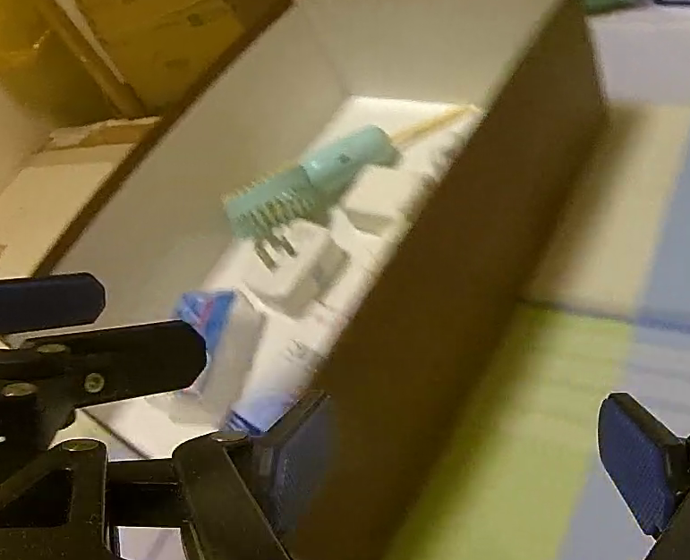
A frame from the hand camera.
How far into the scene is point (132, 77), counting from the camera in mm?
=> I'd say 1361 millimetres.
Of point (287, 289) and point (97, 371), which is a longer way from the camera?
=> It's point (287, 289).
Point (464, 332) is how far from the camera in mm?
=> 328 millimetres, roughly.
What's farther from the viewpoint: point (234, 179) or point (426, 287)?
=> The farther one is point (234, 179).
Measure how far point (609, 93) and point (132, 77) are from each other. Use mm.
=> Close to 1170 millimetres.
Along the viewing direction, how far away is point (609, 93) in mm?
=> 441 millimetres, roughly.
I'm wondering how far point (426, 287) is from point (464, 332). Use mm.
=> Close to 48 millimetres.
